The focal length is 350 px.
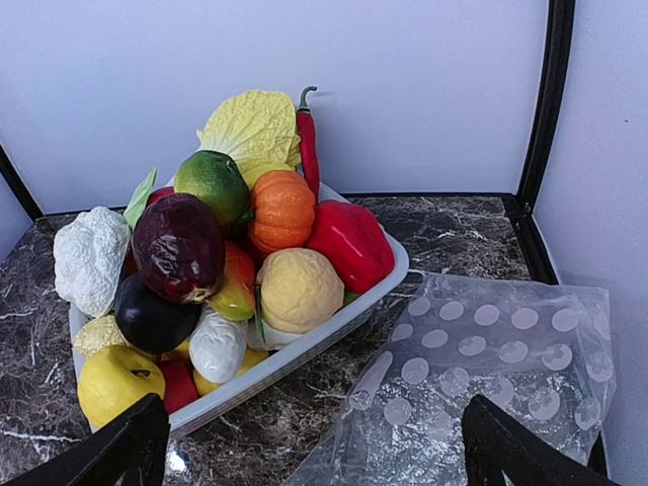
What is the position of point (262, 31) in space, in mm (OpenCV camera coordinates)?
(-74, -304, 432)

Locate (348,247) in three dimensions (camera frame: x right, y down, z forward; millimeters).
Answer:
(30, 3, 307)

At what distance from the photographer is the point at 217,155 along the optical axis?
30.3cm

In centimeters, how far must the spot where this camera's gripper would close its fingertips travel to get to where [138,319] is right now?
20.5

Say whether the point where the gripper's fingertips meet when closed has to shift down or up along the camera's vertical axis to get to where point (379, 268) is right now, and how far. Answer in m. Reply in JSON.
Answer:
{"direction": "up", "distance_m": 0.029}

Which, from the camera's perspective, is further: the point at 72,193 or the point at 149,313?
the point at 72,193

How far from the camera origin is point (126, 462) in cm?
6.8

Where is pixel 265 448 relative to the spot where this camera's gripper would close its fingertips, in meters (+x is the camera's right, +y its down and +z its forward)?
(-0.050, 0.156, 0.216)

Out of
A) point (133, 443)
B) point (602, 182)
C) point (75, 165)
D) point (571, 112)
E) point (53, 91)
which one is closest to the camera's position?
point (133, 443)

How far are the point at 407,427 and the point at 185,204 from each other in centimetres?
25.9

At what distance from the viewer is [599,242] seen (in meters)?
0.339

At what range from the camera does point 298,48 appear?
44.5 cm

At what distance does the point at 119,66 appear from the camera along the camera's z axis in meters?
0.481

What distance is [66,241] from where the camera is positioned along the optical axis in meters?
0.272

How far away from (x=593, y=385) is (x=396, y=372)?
179mm

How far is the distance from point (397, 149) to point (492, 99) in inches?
6.98

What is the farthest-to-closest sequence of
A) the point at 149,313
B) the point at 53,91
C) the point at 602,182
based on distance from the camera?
the point at 53,91, the point at 602,182, the point at 149,313

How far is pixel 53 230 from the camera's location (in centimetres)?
67.7

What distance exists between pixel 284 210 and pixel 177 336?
14.0cm

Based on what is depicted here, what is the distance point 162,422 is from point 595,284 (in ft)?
1.559

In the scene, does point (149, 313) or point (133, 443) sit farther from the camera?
point (149, 313)

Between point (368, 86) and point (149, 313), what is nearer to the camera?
point (149, 313)

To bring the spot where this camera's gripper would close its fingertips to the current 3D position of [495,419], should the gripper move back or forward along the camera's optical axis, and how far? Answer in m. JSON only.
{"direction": "back", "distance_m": 0.019}

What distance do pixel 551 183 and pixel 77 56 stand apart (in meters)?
0.855

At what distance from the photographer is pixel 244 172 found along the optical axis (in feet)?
1.288

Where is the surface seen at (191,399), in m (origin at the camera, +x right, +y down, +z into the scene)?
(-0.106, 0.135, 0.267)

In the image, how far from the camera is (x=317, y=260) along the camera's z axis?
288mm
